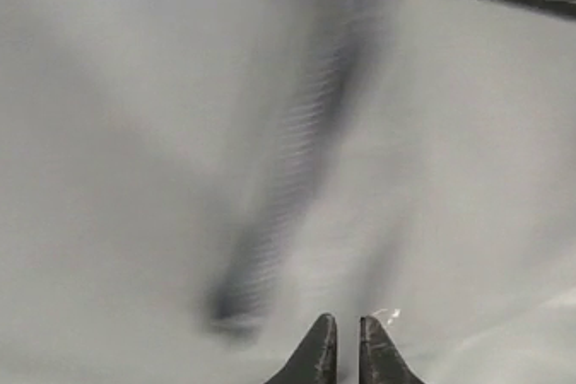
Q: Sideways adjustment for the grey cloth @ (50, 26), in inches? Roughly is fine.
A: left by 3
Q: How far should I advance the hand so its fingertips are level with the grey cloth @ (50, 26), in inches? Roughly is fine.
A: 3
